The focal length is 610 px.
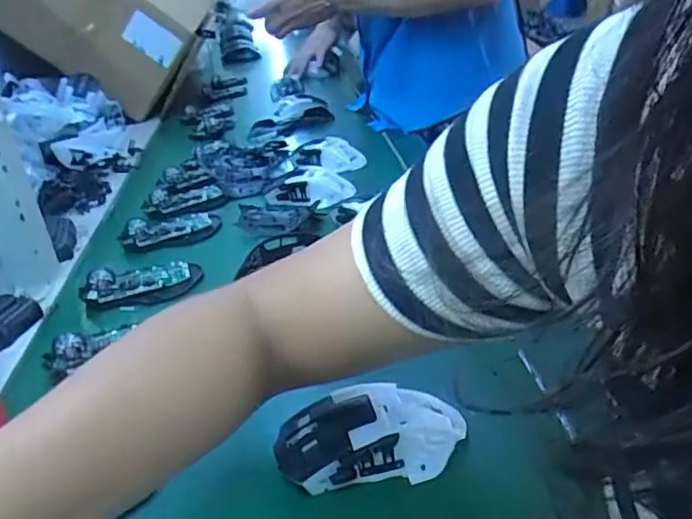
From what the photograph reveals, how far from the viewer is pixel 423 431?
0.362 metres

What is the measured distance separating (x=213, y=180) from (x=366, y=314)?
54.4 centimetres

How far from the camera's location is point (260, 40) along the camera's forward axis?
6.522 ft

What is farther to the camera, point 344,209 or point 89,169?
point 89,169

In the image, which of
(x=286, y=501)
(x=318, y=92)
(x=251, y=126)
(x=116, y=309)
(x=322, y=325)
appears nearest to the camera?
(x=322, y=325)

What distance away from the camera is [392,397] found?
0.381 m

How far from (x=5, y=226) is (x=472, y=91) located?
68.8 centimetres

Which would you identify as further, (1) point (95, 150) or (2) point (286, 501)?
(1) point (95, 150)

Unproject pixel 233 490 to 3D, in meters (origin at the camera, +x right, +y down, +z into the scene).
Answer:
(-0.072, 0.147, 0.385)

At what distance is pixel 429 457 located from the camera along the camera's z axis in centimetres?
36.4

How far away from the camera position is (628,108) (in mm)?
219

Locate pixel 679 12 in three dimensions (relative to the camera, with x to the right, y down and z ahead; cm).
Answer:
(11.4, -8.5, 21.8)

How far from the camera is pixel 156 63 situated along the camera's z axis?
4.000 feet

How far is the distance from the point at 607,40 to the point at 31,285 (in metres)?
0.591

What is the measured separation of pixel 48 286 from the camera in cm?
63.2

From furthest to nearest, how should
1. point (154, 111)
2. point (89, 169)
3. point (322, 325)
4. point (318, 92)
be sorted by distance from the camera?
point (318, 92)
point (154, 111)
point (89, 169)
point (322, 325)

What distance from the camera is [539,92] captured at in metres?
0.239

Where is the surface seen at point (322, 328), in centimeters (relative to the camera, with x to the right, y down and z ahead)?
(-1.3, 3.7, 33.2)

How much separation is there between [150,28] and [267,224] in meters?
0.637

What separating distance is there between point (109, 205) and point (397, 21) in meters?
0.478

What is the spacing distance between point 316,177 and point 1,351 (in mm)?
387

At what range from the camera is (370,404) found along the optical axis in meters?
0.373

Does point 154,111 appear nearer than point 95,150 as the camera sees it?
No
